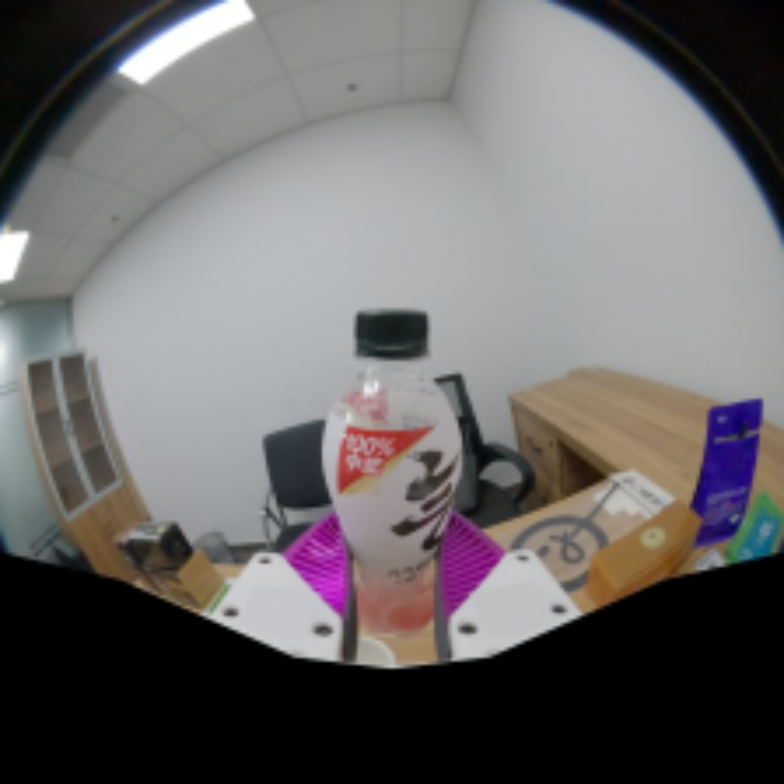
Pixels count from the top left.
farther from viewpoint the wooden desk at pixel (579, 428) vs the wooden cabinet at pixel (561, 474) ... The wooden cabinet.
